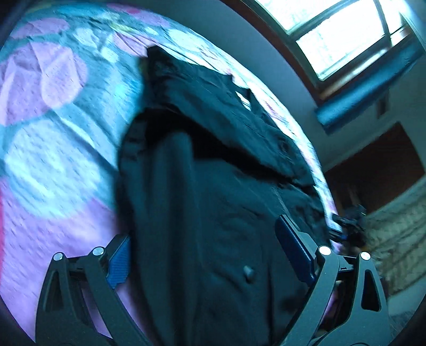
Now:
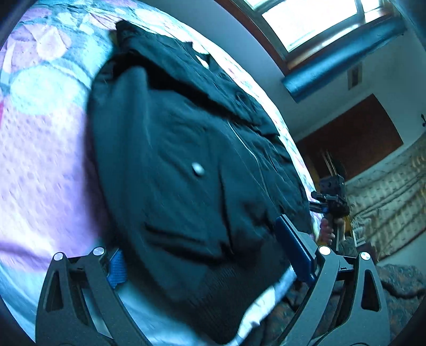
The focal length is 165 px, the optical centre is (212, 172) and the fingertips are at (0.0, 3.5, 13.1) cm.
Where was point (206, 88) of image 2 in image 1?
[255, 149]
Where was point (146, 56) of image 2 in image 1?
[189, 115]
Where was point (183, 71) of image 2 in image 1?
[232, 129]
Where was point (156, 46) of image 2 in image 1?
[200, 95]
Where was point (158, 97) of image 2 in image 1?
[204, 174]
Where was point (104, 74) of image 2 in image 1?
[134, 142]
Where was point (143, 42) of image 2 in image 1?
[185, 90]
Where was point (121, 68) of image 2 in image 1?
[157, 133]
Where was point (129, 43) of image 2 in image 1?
[166, 92]
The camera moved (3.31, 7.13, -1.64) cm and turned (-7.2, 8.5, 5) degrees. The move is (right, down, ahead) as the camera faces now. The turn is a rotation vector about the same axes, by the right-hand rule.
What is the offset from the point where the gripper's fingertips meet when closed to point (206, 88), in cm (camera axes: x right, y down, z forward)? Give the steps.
In image 1: (255, 149)
Lens distortion: too large to triangulate
Depth: about 23.9 cm
Right of the camera: about -1.0 cm
Down from the camera: about -13.5 cm
From the fingertips = (right, down, depth) - fingertips = (-1.0, -13.5, 23.9) - (0.0, 3.5, 13.1) = (-1.0, -17.0, 10.8) cm
If I closed now, would that point be between the fingertips? no
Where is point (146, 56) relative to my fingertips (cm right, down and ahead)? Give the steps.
In image 1: (189, 115)
Lens distortion: too large to triangulate
Depth: about 14.7 cm
Right of the camera: about -7.9 cm
Down from the camera: about -13.9 cm
From the fingertips = (right, down, depth) - fingertips = (-7.9, -13.9, 14.7) - (0.0, 3.5, 13.1) = (-7.9, -17.4, 1.6) cm
If I closed now, would that point be between the fingertips? no
